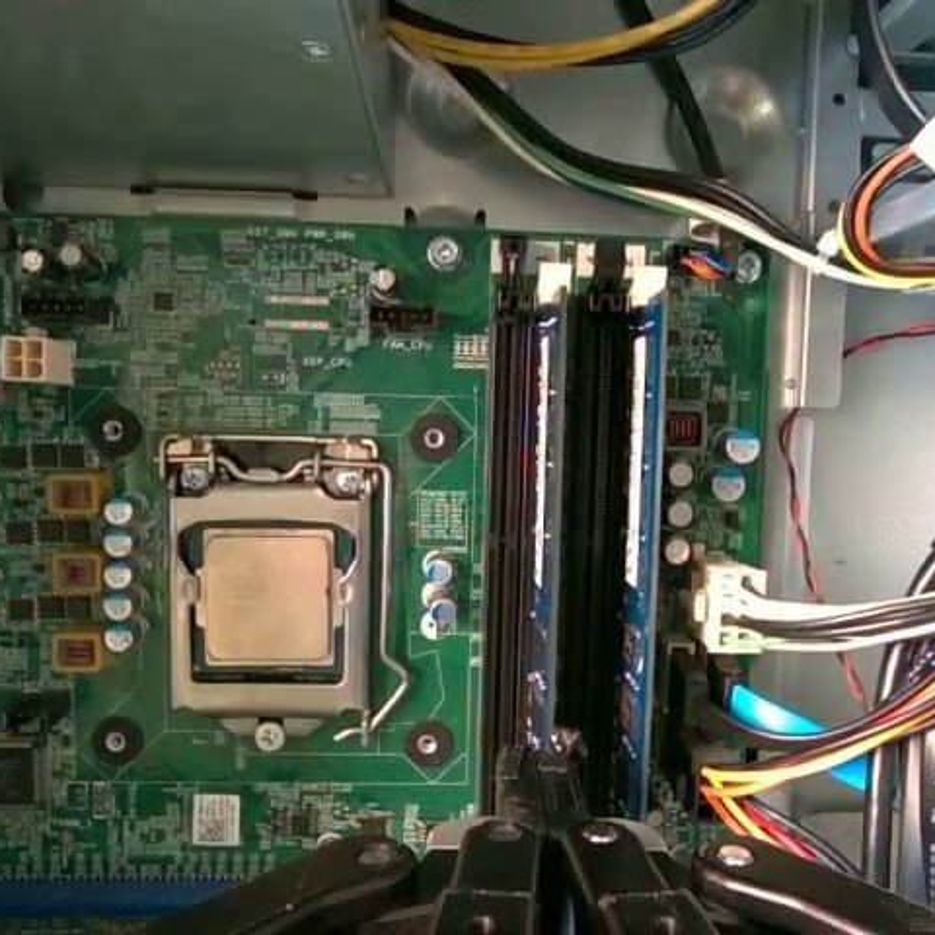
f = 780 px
* **object width the processor socket @ (x=265, y=602) (centimetres):** 3
* **depth reading for the processor socket @ (x=265, y=602) (centimetres):** 18
* **the metal box @ (x=117, y=88) distance from lens (centimetres):** 13
